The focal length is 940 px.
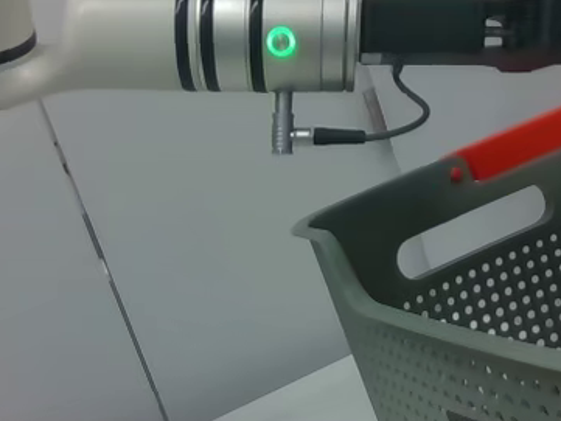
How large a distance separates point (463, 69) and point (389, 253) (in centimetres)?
27.0

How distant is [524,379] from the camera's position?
0.354 metres

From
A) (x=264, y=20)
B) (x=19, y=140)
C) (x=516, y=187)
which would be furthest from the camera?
(x=19, y=140)

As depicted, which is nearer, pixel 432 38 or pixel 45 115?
pixel 432 38

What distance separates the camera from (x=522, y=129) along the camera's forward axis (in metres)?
0.606

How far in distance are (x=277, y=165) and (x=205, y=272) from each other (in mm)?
123

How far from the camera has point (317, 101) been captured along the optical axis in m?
0.904

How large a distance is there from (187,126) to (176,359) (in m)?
0.222

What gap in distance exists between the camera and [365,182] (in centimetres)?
92.7

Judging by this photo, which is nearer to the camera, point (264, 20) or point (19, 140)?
point (264, 20)

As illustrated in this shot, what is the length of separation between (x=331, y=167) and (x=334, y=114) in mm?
50

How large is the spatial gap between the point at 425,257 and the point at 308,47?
0.531 m

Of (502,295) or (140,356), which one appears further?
(140,356)

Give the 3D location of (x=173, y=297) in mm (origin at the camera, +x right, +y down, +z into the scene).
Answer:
(-102, 83, 888)

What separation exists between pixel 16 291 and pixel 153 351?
0.455 ft

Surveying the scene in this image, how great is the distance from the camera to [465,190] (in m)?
0.594

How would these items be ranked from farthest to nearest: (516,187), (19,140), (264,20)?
(19,140) > (516,187) > (264,20)

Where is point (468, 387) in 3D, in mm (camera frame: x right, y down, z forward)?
(81, 76, 401)

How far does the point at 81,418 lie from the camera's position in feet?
2.876

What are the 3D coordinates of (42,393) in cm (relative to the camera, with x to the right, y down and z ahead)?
(-22.1, 17.0, 86.3)

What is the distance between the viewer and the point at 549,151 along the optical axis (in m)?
0.609

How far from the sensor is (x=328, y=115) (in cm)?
90.9

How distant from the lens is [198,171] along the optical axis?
880 millimetres
